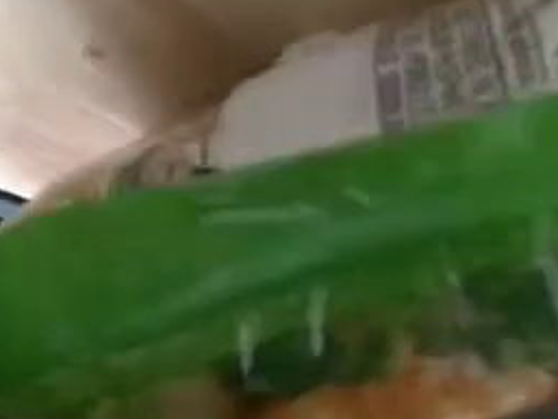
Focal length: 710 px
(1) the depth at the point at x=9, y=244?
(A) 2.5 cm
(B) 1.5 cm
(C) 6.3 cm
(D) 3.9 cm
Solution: (C)
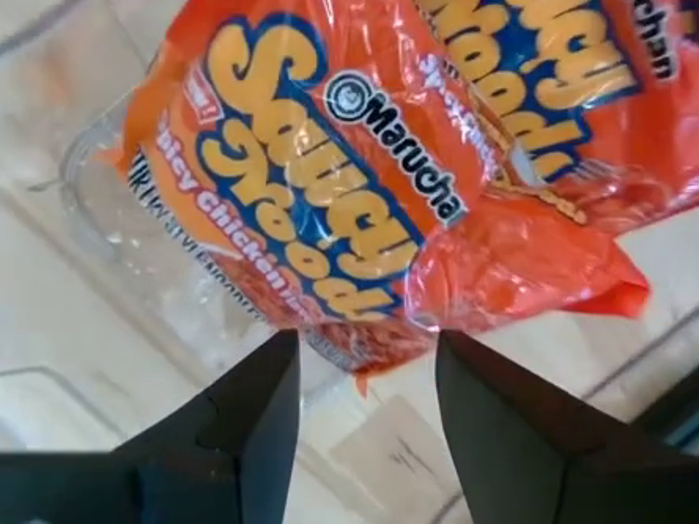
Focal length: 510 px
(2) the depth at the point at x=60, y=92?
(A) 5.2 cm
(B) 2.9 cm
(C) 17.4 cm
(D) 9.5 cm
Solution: (C)
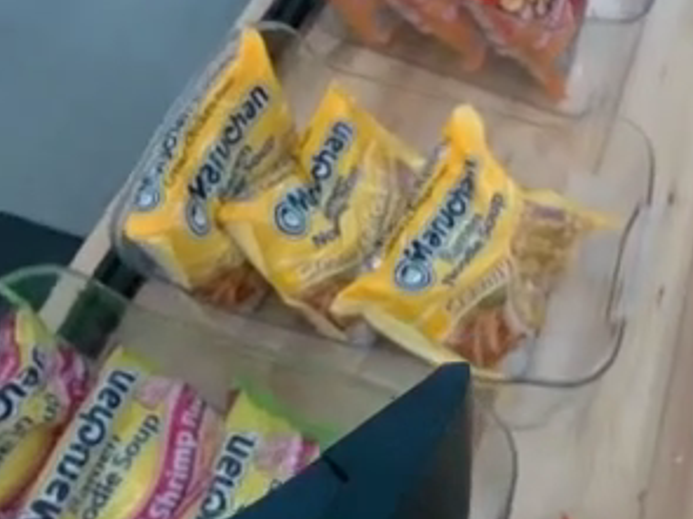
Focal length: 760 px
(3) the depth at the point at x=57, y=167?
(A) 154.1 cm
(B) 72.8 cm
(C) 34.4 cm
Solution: (A)
